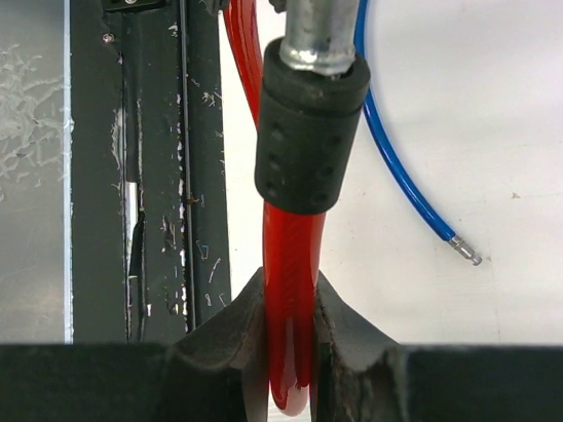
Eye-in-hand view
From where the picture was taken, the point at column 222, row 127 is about 17 inches away.
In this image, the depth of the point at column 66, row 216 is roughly 16 inches.
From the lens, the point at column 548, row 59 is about 14 inches away.
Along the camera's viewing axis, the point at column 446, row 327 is 14 inches out.
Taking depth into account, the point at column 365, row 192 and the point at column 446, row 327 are 6 inches apart.
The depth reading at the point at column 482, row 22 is 15 inches.
